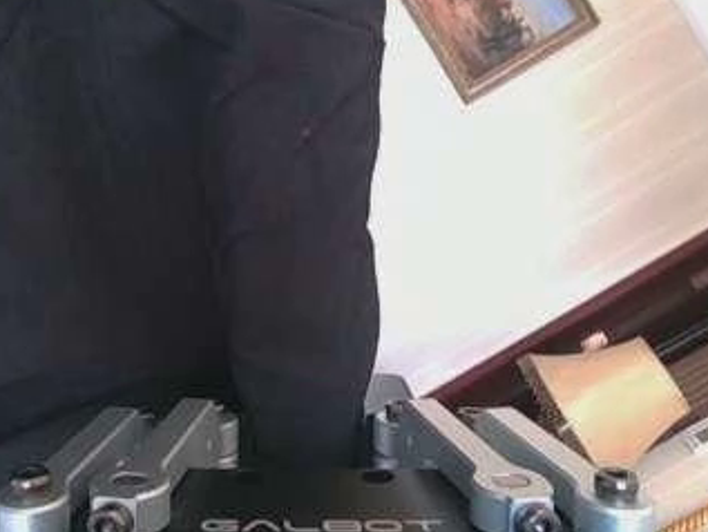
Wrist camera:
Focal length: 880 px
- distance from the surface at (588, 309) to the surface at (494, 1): 1.32 m.
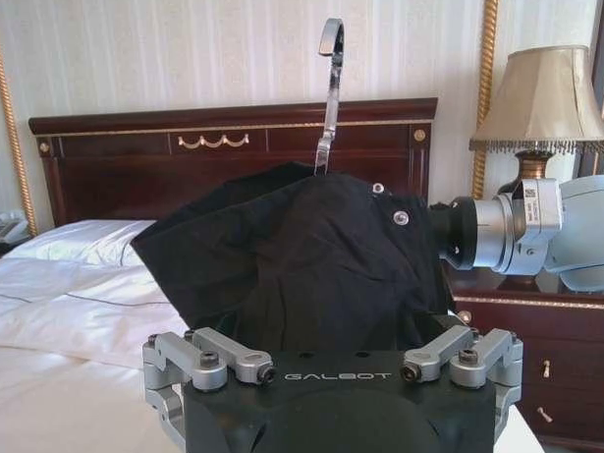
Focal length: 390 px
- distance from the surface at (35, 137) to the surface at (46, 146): 0.07 m.
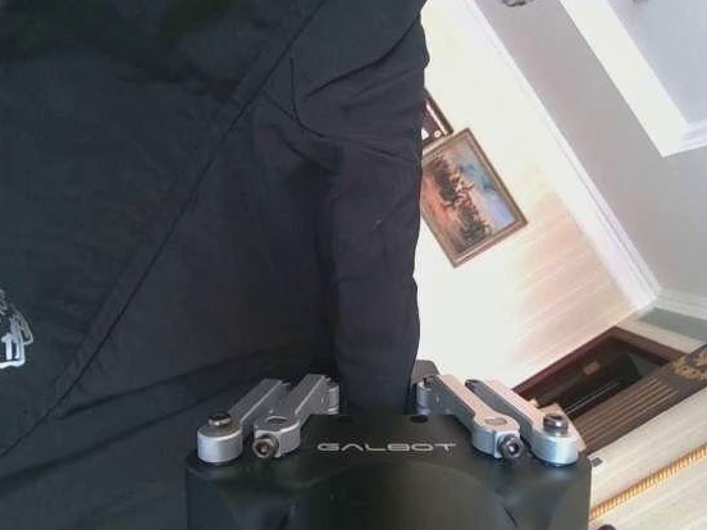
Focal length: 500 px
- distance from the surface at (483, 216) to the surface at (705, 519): 2.24 m.
